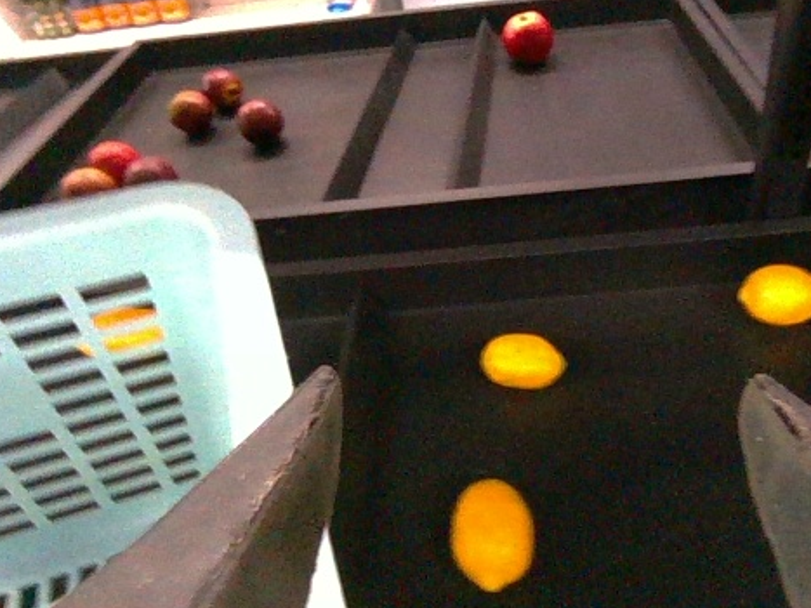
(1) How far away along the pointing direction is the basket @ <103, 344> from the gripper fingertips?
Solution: Still 16.0cm.
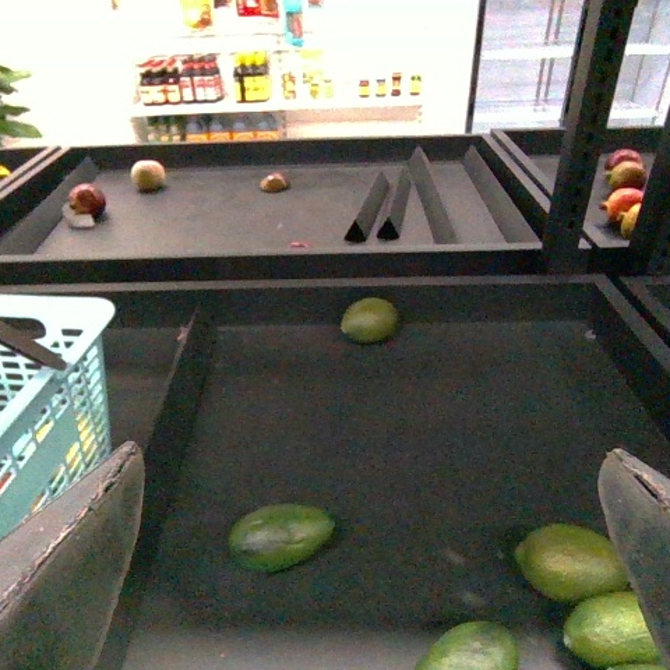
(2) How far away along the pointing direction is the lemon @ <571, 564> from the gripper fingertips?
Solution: Still 23.0cm.
